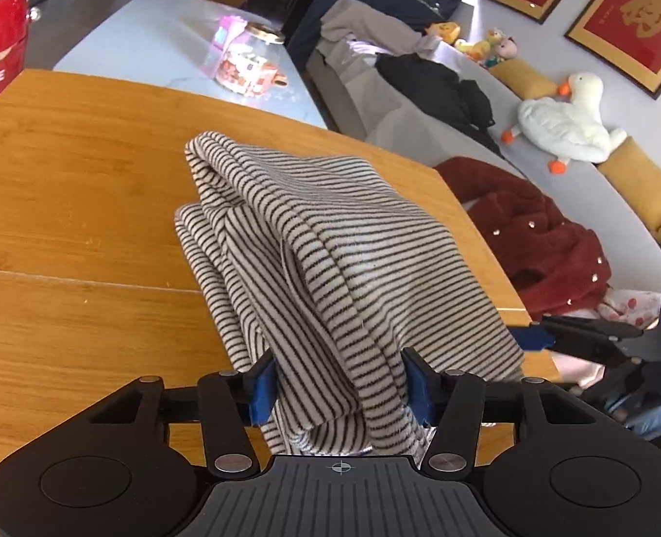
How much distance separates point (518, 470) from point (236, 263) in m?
0.131

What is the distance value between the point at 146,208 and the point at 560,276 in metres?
0.752

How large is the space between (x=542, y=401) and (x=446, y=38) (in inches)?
104.98

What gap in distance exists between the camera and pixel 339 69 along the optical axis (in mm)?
1705

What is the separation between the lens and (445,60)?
6.323 feet

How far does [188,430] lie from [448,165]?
1017 millimetres

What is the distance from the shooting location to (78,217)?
7.36 inches

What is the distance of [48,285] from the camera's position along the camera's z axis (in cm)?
15.2

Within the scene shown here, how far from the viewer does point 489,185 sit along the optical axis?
0.922 meters

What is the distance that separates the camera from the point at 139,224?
8.26 inches

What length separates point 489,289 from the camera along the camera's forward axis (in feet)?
1.262

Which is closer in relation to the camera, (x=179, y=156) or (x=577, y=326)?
(x=577, y=326)

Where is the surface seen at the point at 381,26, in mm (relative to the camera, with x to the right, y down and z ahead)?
(312, -1546, 1936)

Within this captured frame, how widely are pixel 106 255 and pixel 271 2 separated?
4.706 m

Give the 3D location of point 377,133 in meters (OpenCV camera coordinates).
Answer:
(0.178, -0.516, 1.321)

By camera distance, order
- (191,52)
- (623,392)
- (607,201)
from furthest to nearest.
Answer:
(607,201) → (191,52) → (623,392)

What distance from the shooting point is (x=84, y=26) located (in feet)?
4.736

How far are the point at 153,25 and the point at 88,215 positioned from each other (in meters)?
0.913

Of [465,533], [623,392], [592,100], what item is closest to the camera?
[465,533]

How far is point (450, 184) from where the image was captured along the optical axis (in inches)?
38.59

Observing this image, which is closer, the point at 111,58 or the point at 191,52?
the point at 111,58

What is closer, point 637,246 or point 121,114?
point 121,114

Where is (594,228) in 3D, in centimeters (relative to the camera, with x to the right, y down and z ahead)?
(102.5, -15.6, 113.7)
